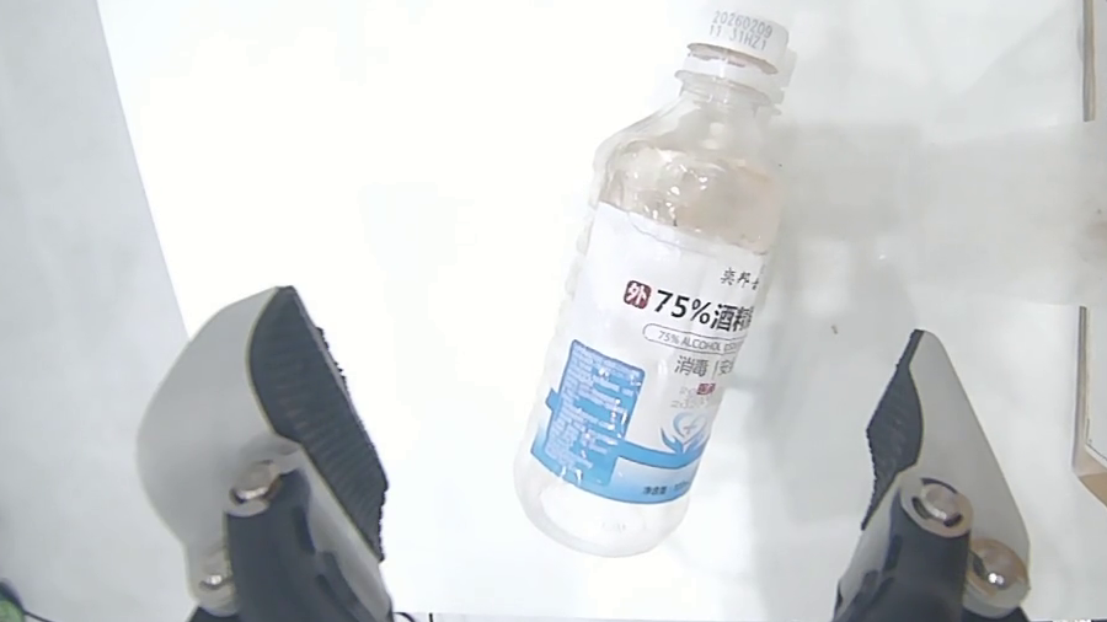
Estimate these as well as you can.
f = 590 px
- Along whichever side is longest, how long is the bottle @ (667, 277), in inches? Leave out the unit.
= 6.8
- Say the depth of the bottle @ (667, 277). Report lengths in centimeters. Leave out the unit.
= 16.9
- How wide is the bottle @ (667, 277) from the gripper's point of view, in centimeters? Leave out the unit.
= 5.7
